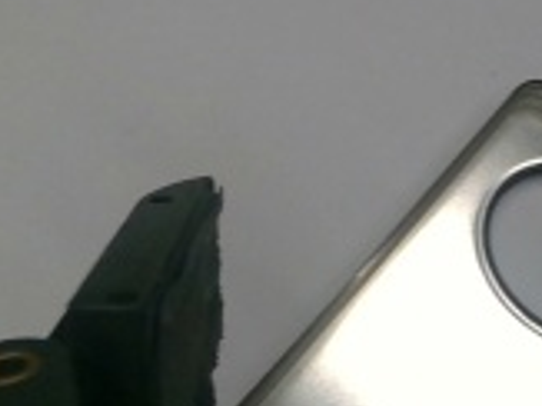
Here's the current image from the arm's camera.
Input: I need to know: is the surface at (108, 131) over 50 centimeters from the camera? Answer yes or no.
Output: No.
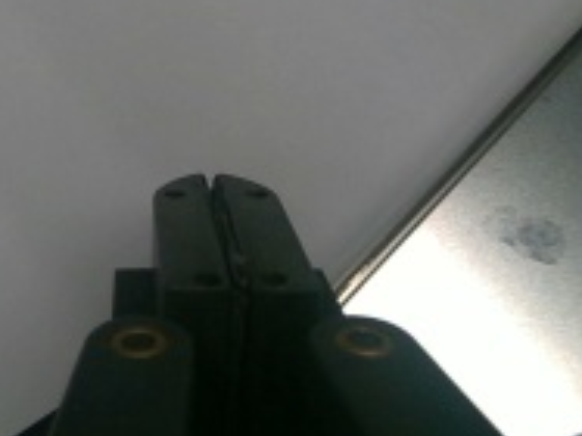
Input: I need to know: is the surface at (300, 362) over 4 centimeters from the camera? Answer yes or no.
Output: Yes.
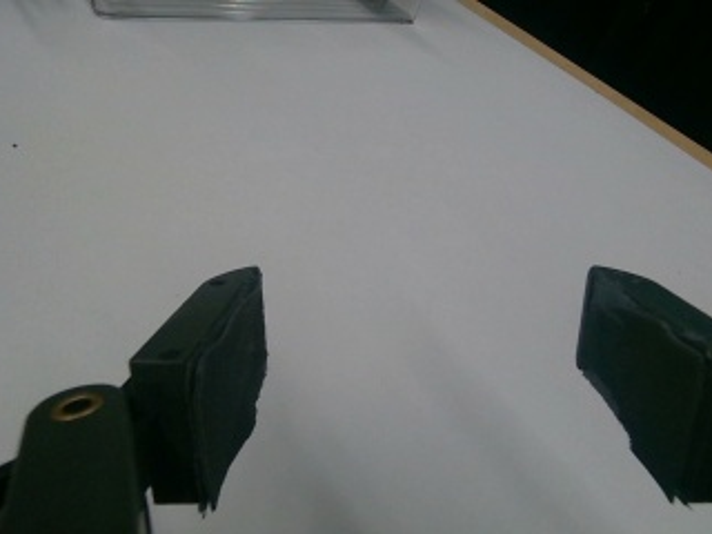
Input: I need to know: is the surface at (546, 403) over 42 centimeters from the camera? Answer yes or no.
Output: No.
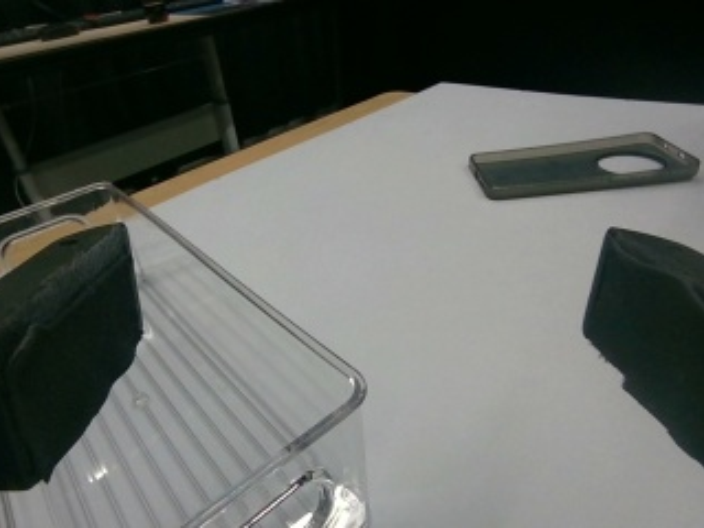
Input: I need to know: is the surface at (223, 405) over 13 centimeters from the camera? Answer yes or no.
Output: Yes.
